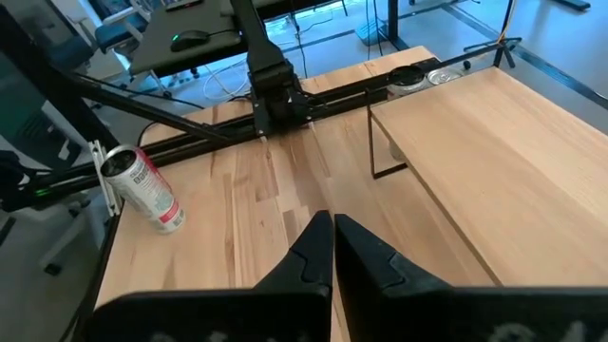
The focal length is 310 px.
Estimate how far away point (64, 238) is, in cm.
170.6
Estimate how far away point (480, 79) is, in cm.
43.6
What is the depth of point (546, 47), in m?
2.128
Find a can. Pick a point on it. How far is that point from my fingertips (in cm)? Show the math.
Where the fingertips would meet: at (340, 223), depth ≈ 10.9 cm
Can: at (129, 171), depth ≈ 44.5 cm
Forward = object depth − fingertip depth = 44.5 − 10.9 = 33.6 cm
Right of the fingertips ≈ -27.4 cm
Down from the fingertips ≈ -1.8 cm
Straight-line distance = √(forward² + right² + down²) = √(33.6² + (-27.4)² + (-1.8)²) = 43.4 cm
